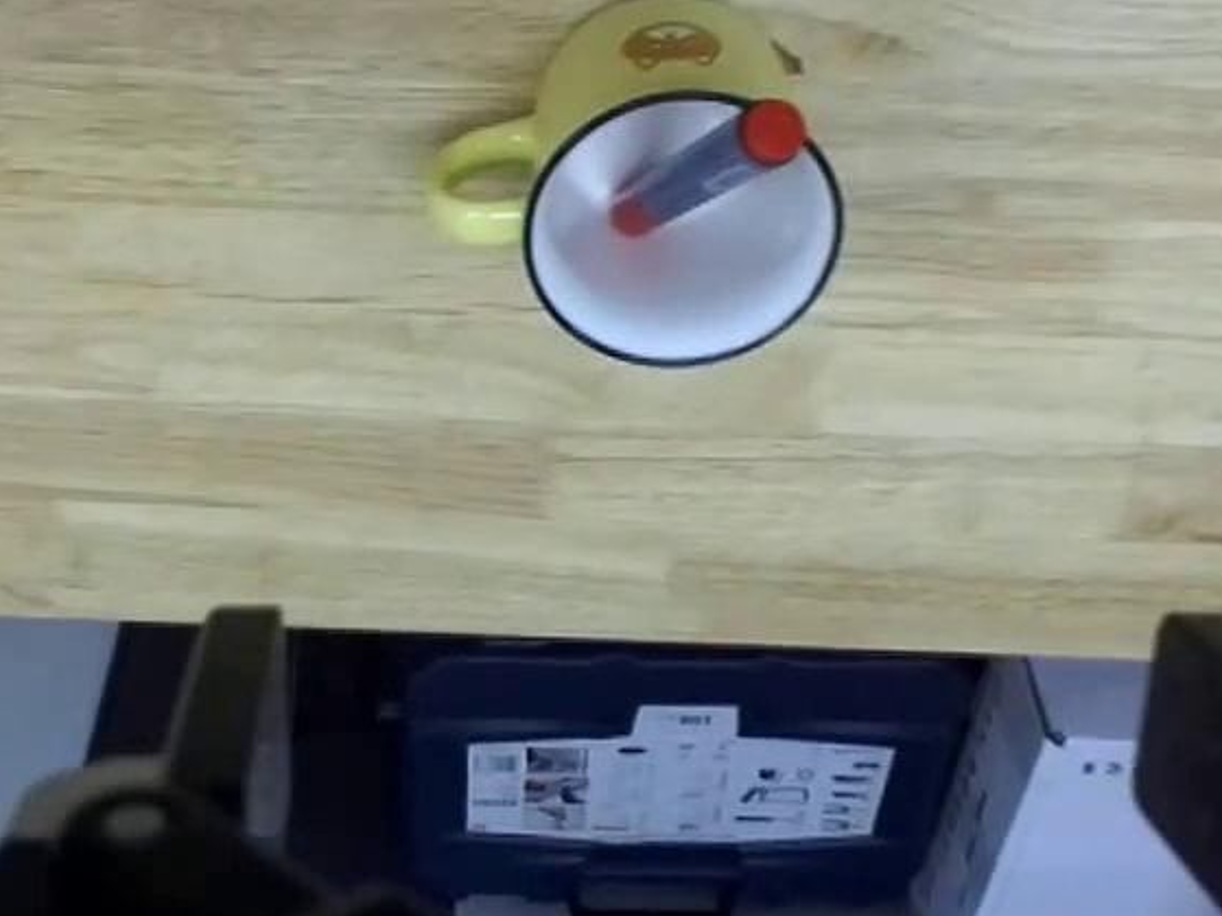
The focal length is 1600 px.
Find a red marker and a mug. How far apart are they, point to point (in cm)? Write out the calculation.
Red marker: pixel (750, 145), depth ~ 44.3 cm
Mug: pixel (672, 298), depth ~ 51.9 cm
Gap across the image ~ 3.5 cm
Depth gap = 51.9 - 44.3 = 7.6 cm
Distance = sqrt(gap across the image**2 + depth gap**2) = sqrt(3.5**2 + 7.6**2) = 8.4 cm
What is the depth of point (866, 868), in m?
1.21
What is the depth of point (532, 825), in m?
1.20
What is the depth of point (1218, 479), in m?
0.65
